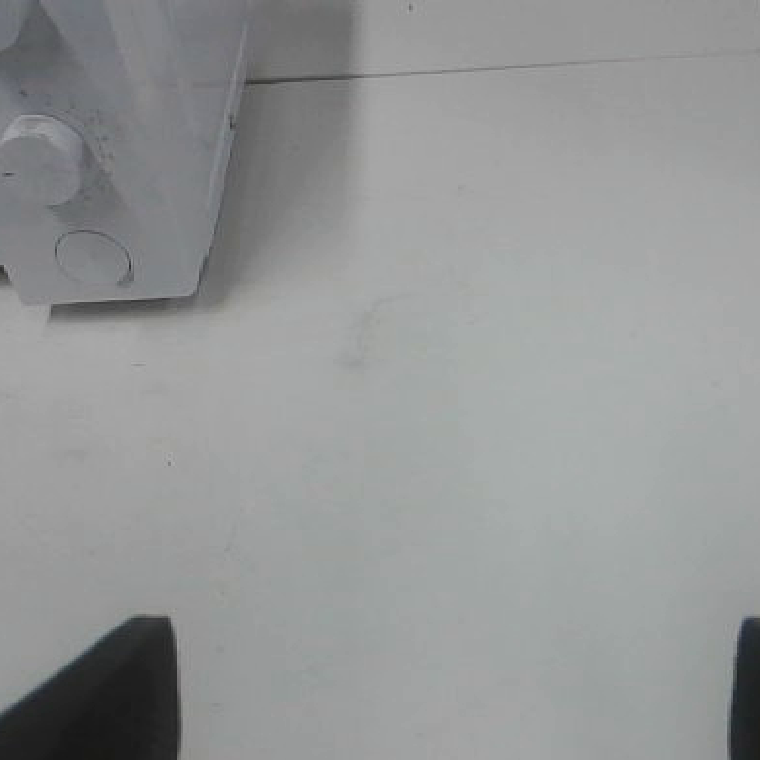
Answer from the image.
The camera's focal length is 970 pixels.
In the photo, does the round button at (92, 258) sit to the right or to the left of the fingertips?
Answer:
Left
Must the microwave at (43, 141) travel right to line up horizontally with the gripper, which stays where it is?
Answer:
Yes
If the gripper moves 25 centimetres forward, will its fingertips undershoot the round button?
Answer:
Yes
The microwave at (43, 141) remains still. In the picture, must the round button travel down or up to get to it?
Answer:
Up
